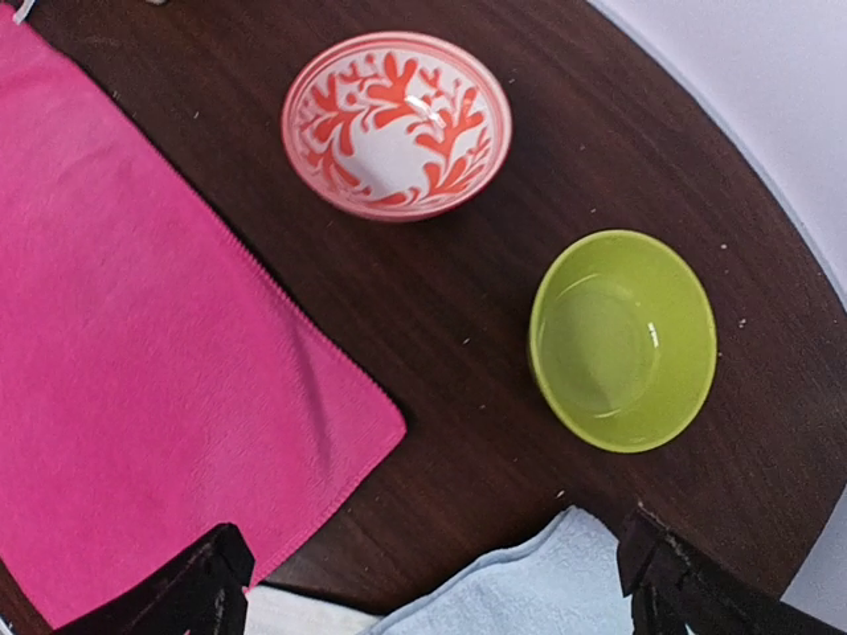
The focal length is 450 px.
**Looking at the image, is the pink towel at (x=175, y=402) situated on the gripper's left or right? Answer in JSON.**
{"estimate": "left"}

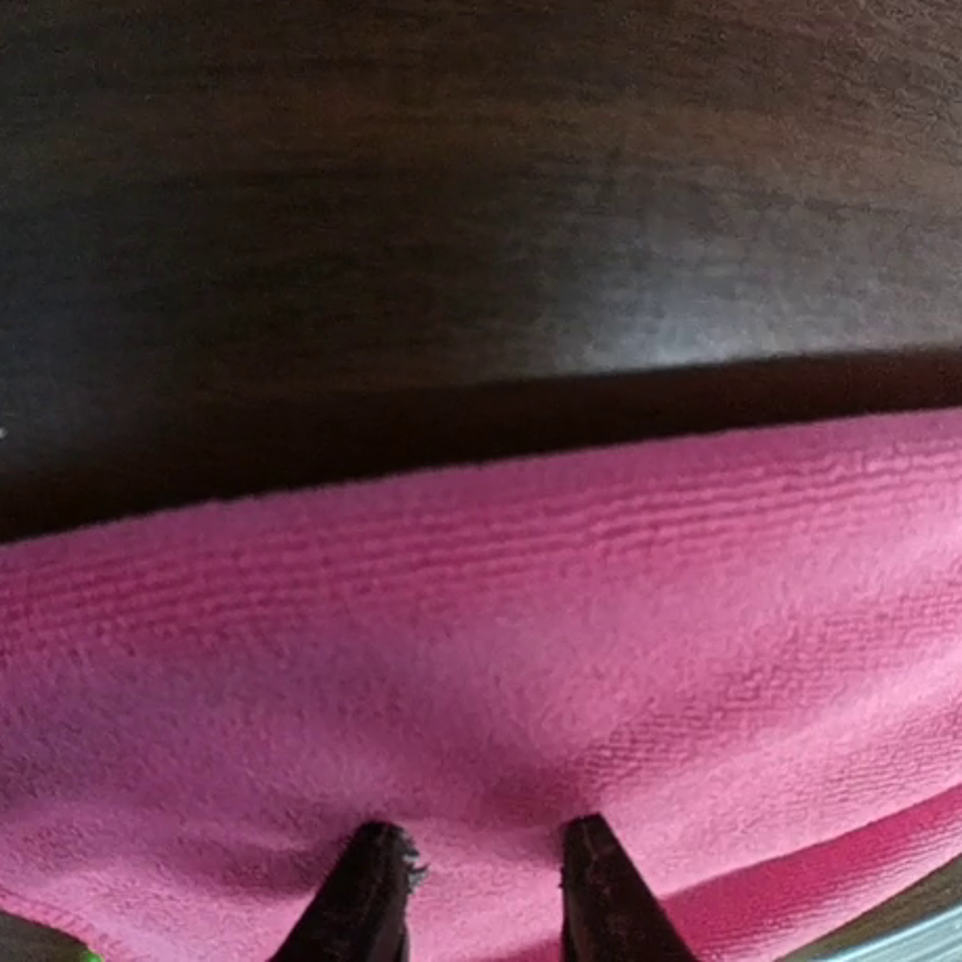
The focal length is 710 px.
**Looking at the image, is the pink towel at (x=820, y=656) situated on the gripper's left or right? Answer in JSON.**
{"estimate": "right"}

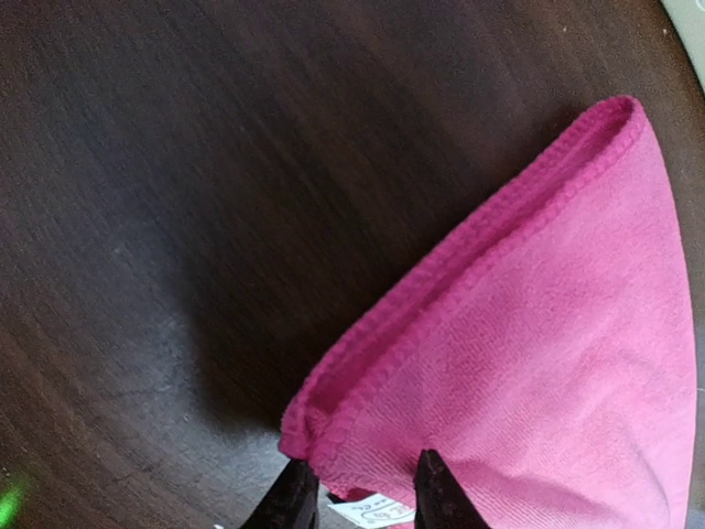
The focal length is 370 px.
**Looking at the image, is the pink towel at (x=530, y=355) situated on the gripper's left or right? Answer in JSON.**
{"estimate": "right"}

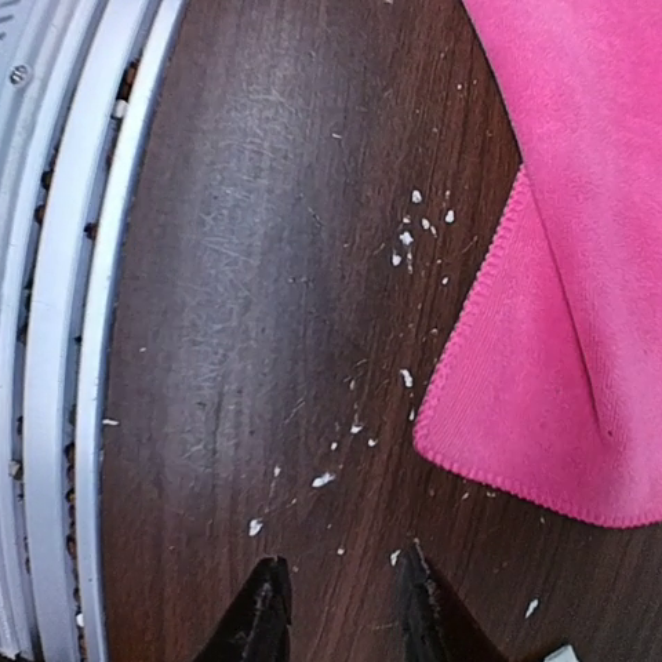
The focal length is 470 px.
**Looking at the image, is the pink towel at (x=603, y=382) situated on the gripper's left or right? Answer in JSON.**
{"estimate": "right"}

